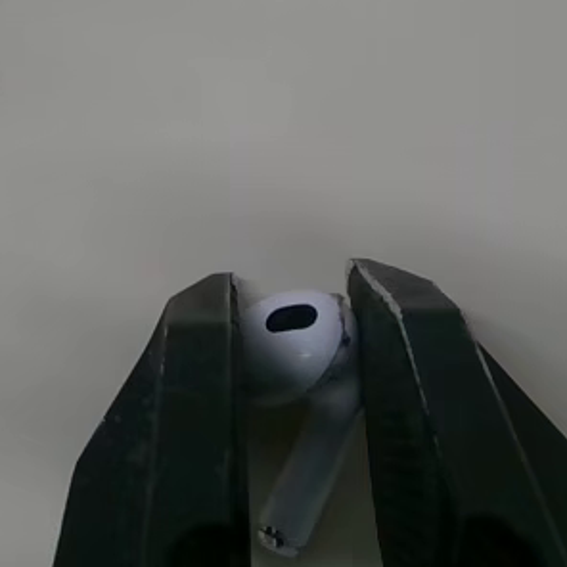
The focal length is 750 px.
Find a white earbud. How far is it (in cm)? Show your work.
Position in the image: (299, 336)
Edges: (296, 291), (314, 530)
Size in pixels = √((314 - 296)² + (530 - 291)²) = 240 px
True size ≈ 2.8 cm
Depth = focal length · true size / size in pixels = 750 · 2.8 / 240 = 8.8 cm
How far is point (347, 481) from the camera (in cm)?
9.2
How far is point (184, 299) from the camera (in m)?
0.082
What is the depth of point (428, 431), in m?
0.066
